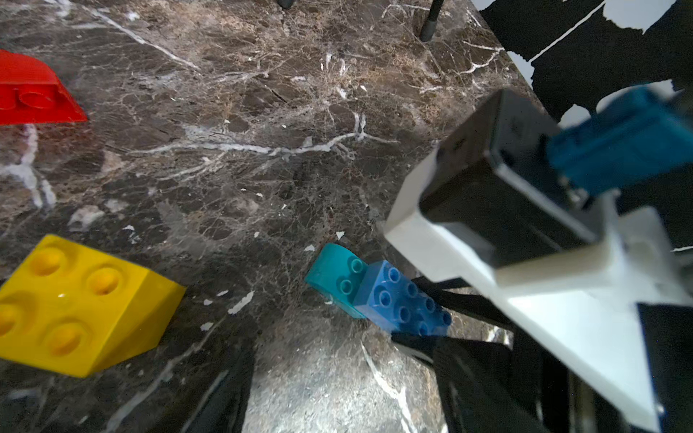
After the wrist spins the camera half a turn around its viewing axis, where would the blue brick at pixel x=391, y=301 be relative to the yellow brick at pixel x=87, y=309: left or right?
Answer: left
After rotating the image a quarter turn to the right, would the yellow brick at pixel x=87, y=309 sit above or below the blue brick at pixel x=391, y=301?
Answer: above
